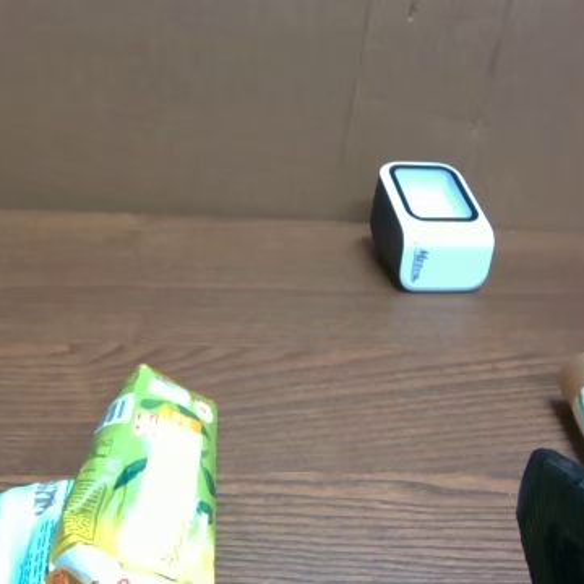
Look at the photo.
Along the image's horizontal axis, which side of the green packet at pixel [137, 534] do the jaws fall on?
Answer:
right
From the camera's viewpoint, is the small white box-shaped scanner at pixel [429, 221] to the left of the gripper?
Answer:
no
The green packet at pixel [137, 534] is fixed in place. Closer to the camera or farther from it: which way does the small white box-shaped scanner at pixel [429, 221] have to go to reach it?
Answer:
closer
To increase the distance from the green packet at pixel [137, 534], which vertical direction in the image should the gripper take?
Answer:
up
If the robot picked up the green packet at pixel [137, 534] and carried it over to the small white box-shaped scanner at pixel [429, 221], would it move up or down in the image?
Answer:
up
